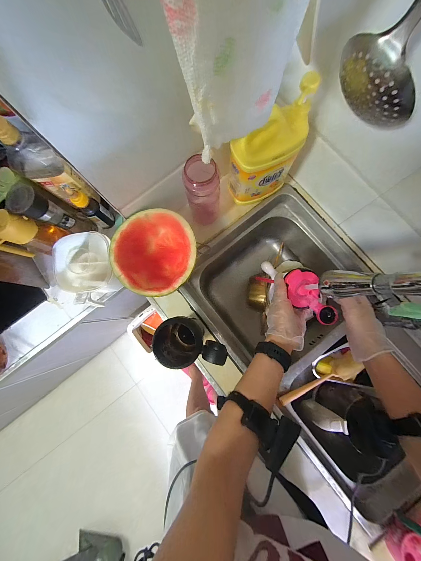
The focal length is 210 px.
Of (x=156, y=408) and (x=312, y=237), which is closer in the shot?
(x=312, y=237)

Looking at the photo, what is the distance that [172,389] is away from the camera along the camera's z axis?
130.0 cm

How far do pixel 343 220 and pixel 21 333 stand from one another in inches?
36.27

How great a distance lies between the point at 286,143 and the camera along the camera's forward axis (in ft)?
1.29

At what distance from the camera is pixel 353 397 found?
22.64 inches

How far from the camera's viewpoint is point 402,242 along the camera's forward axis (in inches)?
17.52

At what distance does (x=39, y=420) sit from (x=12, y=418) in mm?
153

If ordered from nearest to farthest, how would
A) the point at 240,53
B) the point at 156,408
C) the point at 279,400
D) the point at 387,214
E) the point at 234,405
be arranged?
the point at 240,53 → the point at 234,405 → the point at 387,214 → the point at 279,400 → the point at 156,408

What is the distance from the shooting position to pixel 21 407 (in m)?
1.32

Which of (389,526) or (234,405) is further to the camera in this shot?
(389,526)

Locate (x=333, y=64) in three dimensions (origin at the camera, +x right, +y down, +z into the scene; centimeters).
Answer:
(20.2, -35.5, 33.8)

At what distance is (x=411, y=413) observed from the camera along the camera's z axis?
0.966 feet

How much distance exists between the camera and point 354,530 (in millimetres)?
476

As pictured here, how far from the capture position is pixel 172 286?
439mm

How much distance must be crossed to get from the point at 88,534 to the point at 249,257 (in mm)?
1843

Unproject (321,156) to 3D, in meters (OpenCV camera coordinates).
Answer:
(0.253, -0.283, 0.471)

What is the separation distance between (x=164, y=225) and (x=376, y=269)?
0.56 meters

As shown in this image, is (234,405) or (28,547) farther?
(28,547)

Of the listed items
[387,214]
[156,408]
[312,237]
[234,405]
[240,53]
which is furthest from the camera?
[156,408]

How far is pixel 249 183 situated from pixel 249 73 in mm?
255

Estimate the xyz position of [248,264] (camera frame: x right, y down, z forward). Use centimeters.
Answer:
(14.1, -5.8, 76.5)

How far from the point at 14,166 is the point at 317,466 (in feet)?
3.00

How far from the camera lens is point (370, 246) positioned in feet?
1.71
